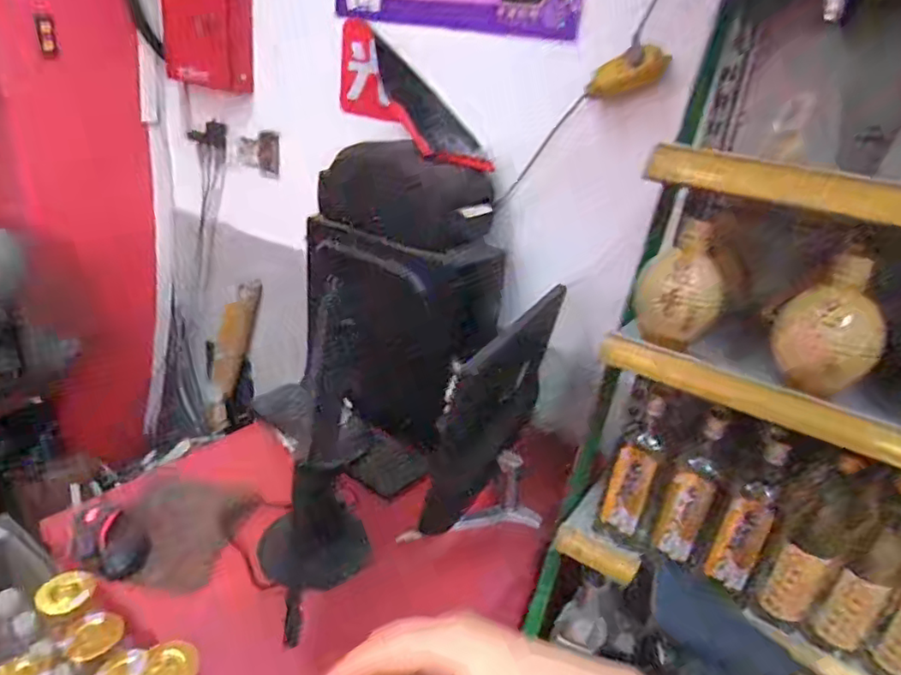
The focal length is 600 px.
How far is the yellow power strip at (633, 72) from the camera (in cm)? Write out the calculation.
Endpoints: (585, 89), (671, 56)
True span ≈ 15.2 cm
Span in pixels = √((671 - 585)² + (89 - 56)²) = 92 px
Depth = focal length · true span / span in pixels = 600 · 15.2 / 92 = 99.1 cm
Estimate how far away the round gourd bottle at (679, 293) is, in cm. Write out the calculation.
Endpoints: (695, 225), (695, 340)
True span ≈ 15.1 cm
Span in pixels = 340 - 225 = 115 px
Depth = focal length · true span / span in pixels = 600 · 15.1 / 115 = 78.8 cm
